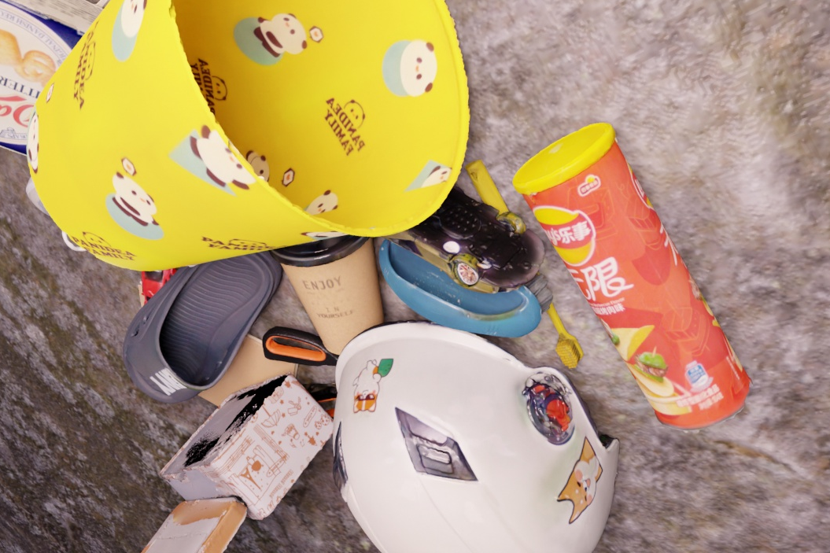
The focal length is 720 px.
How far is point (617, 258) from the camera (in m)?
0.461
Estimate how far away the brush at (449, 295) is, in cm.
56.4
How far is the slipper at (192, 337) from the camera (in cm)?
74.2
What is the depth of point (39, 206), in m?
0.660
